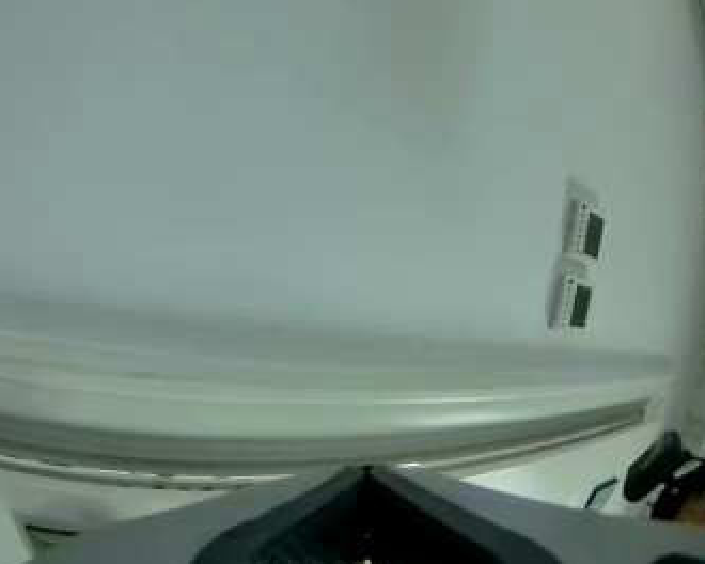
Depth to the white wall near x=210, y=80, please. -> 24.7 cm
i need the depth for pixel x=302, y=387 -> 28.9 cm
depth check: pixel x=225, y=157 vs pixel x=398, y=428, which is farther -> Pixel x=398, y=428
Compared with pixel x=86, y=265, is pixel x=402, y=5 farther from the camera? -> Yes
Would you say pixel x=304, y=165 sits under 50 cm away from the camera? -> Yes
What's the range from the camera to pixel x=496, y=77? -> 34.5 cm
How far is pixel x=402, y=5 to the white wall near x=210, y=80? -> 22.5 cm
